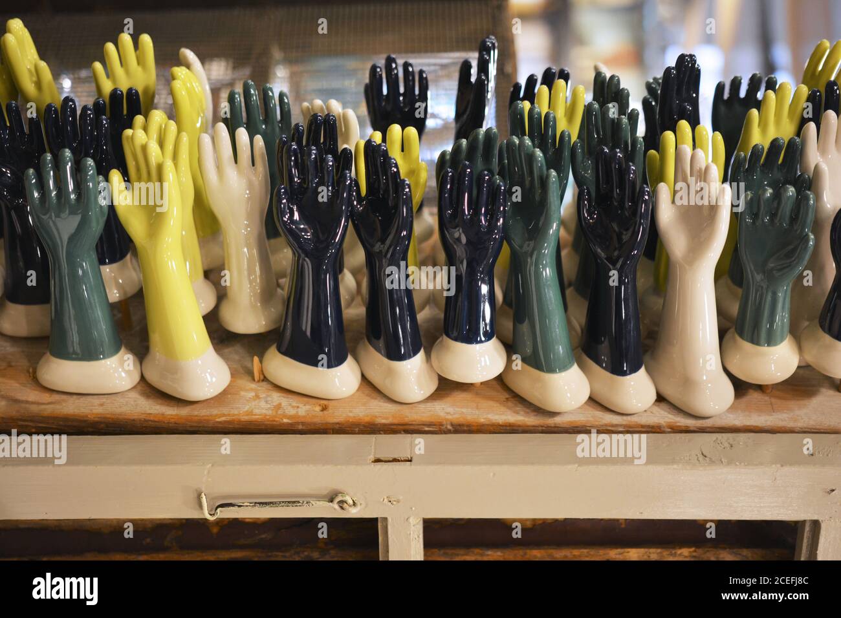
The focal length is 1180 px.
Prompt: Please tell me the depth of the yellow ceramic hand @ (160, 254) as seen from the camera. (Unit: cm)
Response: Approximately 110.5 cm.

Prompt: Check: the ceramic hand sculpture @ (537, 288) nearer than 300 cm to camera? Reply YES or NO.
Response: YES.

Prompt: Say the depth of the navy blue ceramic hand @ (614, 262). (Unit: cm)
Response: Approximately 110.2 cm.

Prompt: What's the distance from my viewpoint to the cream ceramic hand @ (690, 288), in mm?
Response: Approximately 1114 mm.

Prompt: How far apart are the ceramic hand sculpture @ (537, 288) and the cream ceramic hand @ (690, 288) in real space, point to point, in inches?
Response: Approximately 5.7 in.

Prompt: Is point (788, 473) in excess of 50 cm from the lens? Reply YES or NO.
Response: YES.

